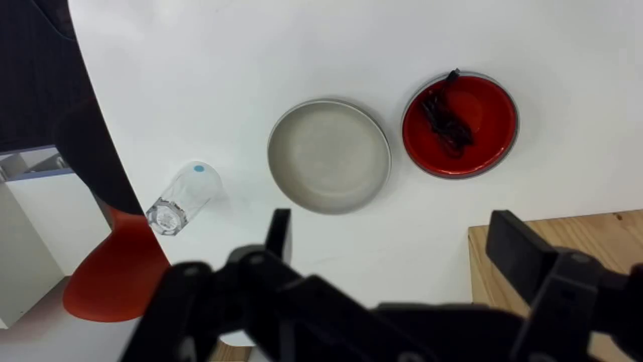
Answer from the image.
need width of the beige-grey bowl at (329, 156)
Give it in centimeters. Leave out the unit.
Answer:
22.3
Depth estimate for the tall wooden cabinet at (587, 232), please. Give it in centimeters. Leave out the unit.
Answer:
64.4
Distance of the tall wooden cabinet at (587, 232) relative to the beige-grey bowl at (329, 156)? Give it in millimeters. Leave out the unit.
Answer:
473
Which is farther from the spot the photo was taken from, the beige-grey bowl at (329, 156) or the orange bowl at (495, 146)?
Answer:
beige-grey bowl
